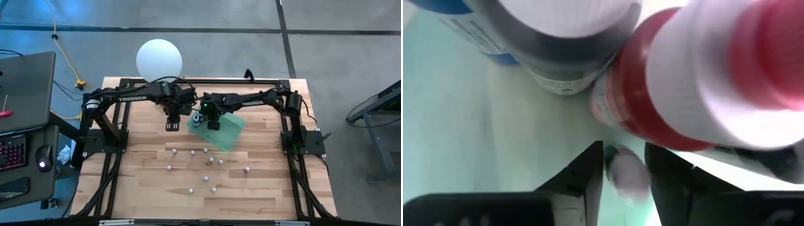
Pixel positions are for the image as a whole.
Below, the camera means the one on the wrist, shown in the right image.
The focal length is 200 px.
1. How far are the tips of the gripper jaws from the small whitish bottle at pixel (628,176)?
0.6 inches
